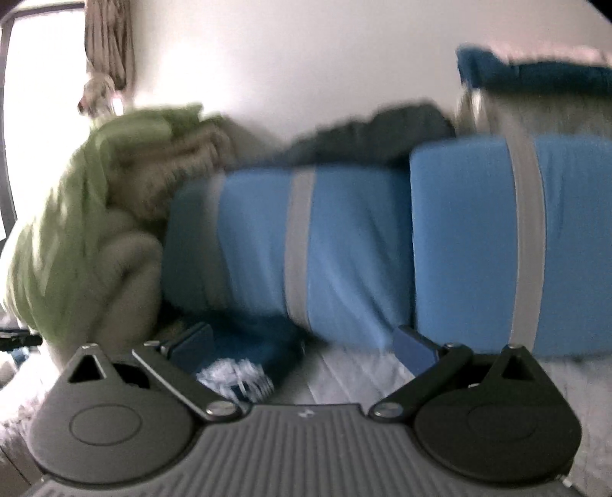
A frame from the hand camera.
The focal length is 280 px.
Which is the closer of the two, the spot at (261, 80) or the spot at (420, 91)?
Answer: spot at (420, 91)
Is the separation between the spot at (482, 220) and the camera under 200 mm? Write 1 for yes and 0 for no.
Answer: 0
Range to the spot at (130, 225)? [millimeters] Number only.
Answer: 616
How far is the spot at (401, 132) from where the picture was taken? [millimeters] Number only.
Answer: 414
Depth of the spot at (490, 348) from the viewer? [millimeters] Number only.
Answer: 299
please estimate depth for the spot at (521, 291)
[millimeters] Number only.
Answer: 271
